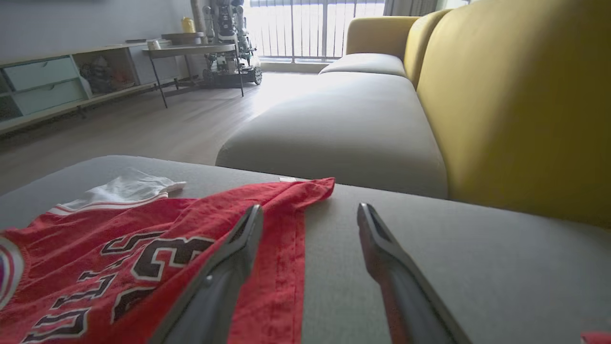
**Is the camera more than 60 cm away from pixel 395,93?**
Yes

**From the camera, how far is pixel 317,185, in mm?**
320

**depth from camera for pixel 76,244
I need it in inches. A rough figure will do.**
10

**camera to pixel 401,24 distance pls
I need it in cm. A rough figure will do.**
219

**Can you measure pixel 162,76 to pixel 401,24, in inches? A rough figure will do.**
97

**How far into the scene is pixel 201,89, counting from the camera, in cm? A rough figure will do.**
274

